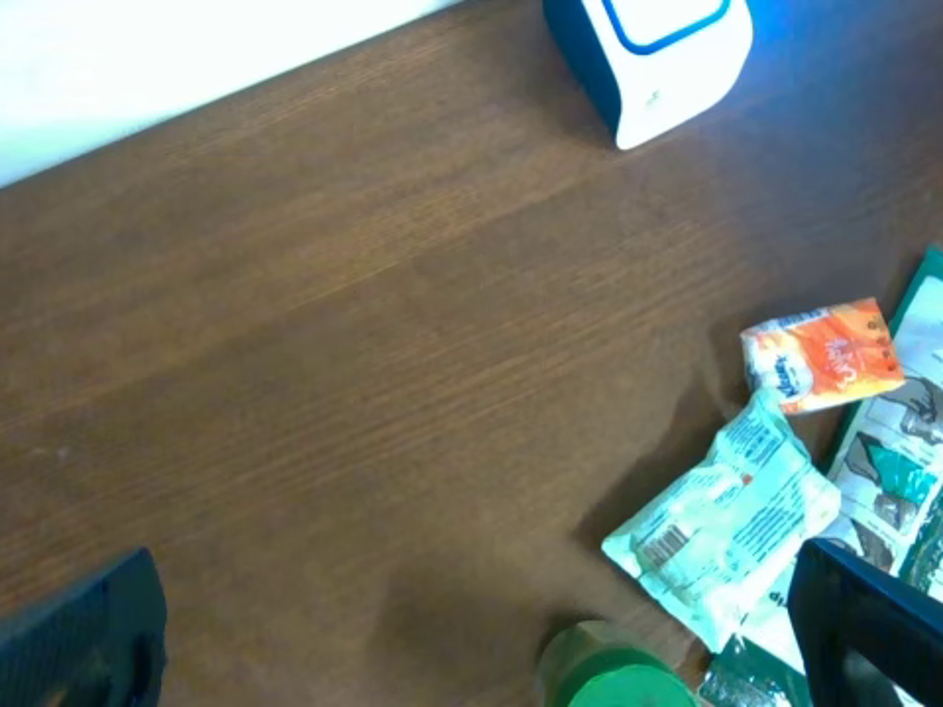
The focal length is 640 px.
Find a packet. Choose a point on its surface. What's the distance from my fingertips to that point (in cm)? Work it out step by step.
Where the fingertips would meet: pixel (475, 582), depth: about 9.5 cm
Packet: pixel (708, 543), depth: about 34.0 cm
Forward = object depth - fingertip depth = 34.0 - 9.5 = 24.5 cm
Right of the fingertips: about 12.2 cm
Down from the fingertips: about 6.6 cm
Total distance = sqrt(forward^2 + right^2 + down^2) = sqrt(24.5^2 + 12.2^2 + 6.6^2) = 28.2 cm
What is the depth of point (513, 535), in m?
0.366
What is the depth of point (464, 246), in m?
0.396
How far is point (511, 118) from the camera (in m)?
0.413
